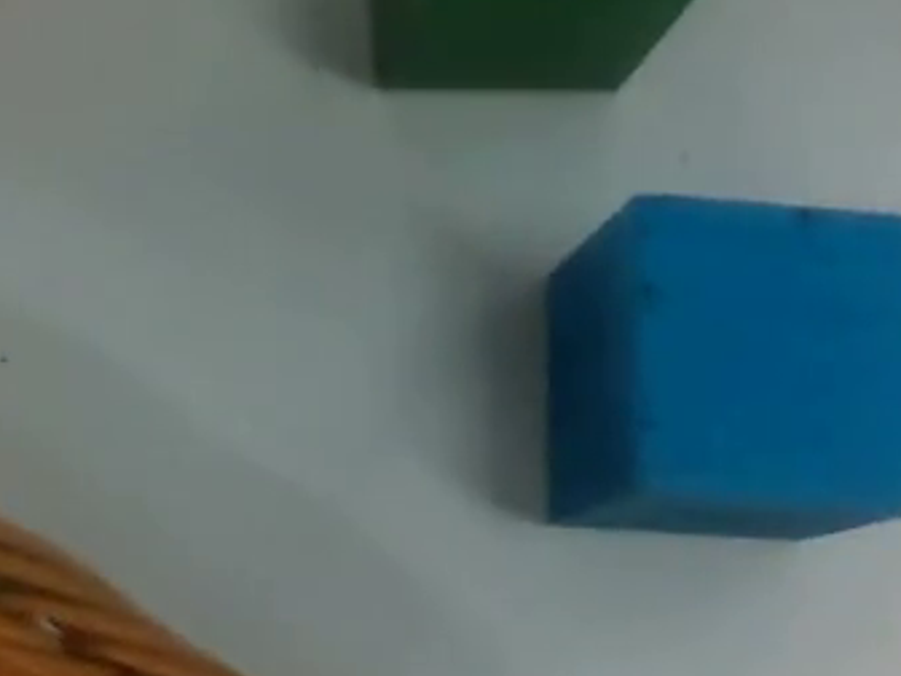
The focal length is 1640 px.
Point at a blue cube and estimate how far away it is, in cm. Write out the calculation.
Location: (738, 363)
Opposite edges: (742, 202), (742, 535)
Size in pixels = 535 − 202 = 333 px
Physical size ≈ 5.7 cm
Depth = focal length × physical size / size in pixels = 1640 × 5.7 / 333 = 28.1 cm
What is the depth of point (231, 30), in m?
0.312
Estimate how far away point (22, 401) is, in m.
0.289
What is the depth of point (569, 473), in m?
0.287
